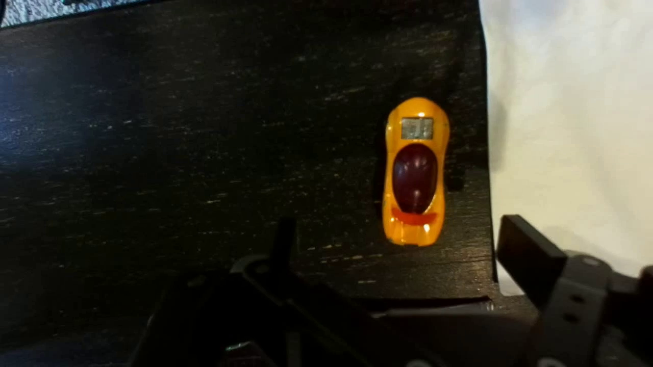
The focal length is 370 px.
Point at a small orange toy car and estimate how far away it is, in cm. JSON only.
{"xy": [416, 229], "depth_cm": 17.9}
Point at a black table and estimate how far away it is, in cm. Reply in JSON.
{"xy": [204, 153], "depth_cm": 20.9}
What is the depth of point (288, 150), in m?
0.203
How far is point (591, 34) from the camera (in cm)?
17.3
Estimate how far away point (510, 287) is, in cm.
20.4
